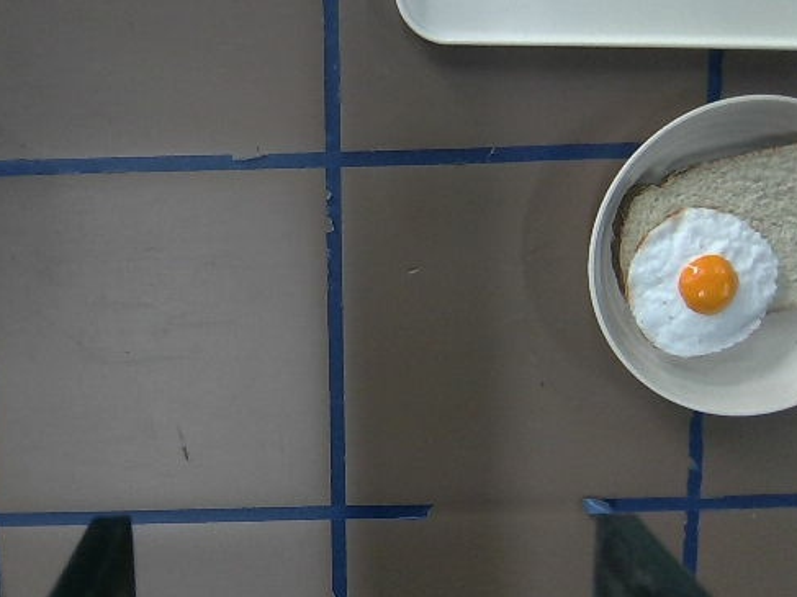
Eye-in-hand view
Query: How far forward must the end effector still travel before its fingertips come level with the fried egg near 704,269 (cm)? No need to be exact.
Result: 30cm
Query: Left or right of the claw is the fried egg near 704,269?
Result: Right
